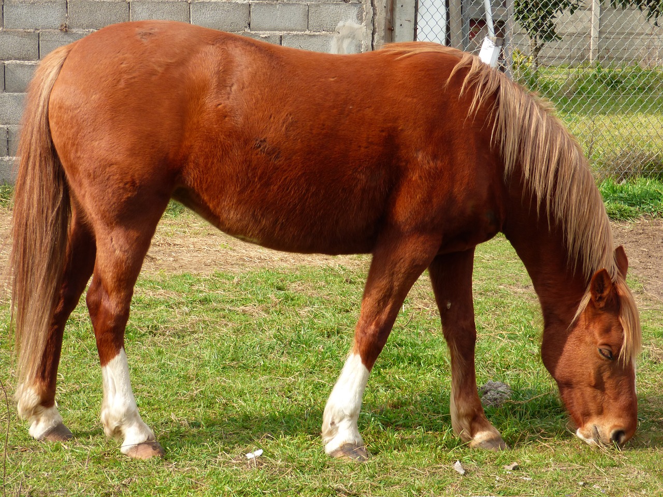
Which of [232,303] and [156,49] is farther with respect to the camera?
[232,303]

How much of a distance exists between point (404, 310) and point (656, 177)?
7.43m

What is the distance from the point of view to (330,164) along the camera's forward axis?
17.9 feet

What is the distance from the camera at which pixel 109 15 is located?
43.8ft

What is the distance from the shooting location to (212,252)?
12.0 m

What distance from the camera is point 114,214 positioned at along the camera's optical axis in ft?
17.1

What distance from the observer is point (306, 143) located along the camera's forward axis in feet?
17.8

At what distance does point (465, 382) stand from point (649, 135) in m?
10.6

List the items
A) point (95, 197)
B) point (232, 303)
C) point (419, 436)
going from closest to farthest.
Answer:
point (95, 197) < point (419, 436) < point (232, 303)

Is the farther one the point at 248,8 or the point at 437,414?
the point at 248,8

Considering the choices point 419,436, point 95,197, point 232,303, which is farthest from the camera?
point 232,303

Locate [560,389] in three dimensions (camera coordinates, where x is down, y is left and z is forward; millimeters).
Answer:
(681, -1108, 6184)

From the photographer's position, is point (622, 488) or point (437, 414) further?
point (437, 414)

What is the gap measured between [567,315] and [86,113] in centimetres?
245

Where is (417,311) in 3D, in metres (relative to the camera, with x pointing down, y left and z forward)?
(0.48, -0.65, 9.66)

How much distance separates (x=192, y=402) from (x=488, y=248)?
6.99m

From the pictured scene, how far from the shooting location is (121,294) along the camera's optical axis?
5348mm

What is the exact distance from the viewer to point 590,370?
5910 mm

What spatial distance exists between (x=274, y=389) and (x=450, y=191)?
2.11 m

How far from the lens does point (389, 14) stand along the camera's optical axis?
45.9ft

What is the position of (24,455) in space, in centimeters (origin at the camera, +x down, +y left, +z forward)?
(90, 133, 552)

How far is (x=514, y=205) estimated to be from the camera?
5.93m

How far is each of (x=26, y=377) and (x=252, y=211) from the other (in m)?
1.28
